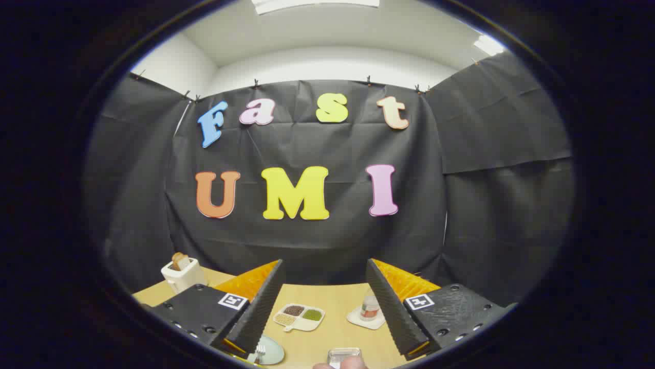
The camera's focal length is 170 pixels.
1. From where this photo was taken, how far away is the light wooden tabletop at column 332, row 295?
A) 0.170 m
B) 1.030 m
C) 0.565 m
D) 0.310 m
C
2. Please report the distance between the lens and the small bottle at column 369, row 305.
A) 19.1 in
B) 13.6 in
B
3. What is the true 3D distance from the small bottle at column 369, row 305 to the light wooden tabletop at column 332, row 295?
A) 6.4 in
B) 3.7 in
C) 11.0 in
C
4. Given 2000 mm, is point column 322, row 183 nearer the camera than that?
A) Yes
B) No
A
